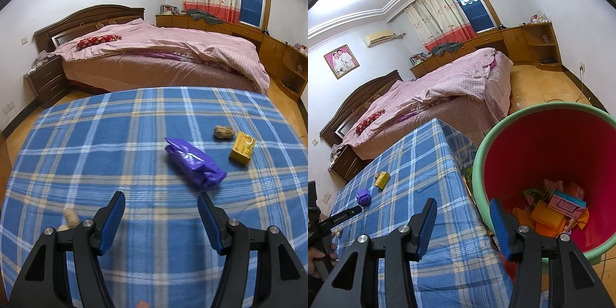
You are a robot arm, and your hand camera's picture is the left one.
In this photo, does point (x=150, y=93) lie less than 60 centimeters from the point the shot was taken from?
yes
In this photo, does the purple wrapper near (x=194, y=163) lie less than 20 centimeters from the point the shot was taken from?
yes
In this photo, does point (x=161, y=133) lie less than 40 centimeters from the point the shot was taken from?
yes
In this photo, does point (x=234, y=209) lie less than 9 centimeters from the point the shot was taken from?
no
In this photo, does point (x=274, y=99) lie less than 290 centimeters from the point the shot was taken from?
yes
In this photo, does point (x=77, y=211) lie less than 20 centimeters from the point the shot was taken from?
yes
